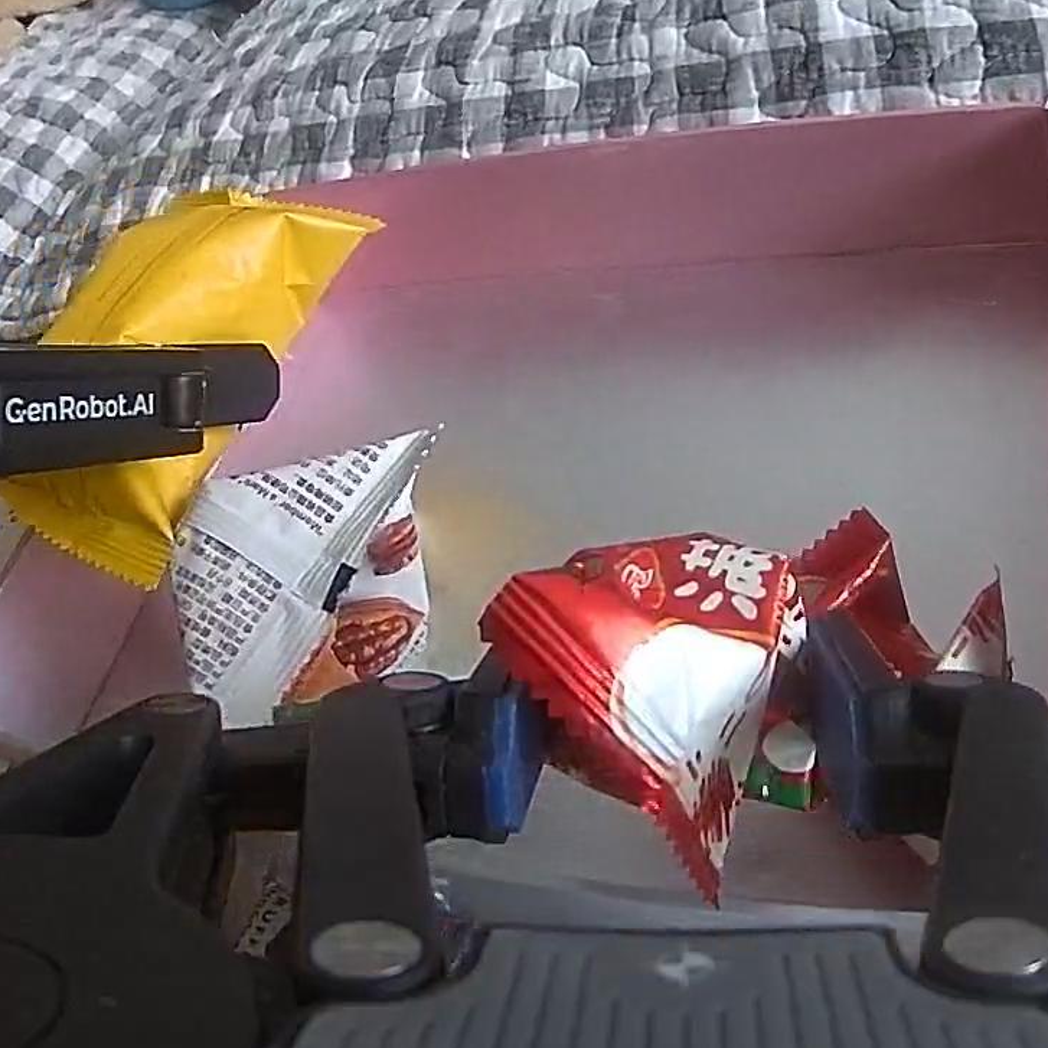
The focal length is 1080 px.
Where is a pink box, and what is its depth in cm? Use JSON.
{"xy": [757, 333], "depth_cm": 28.5}
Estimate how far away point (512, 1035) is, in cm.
4.9
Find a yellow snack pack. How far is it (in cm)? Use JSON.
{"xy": [221, 268], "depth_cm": 22.0}
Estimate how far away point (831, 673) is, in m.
0.11
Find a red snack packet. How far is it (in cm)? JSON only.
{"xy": [645, 645], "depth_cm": 12.2}
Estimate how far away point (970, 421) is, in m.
0.24
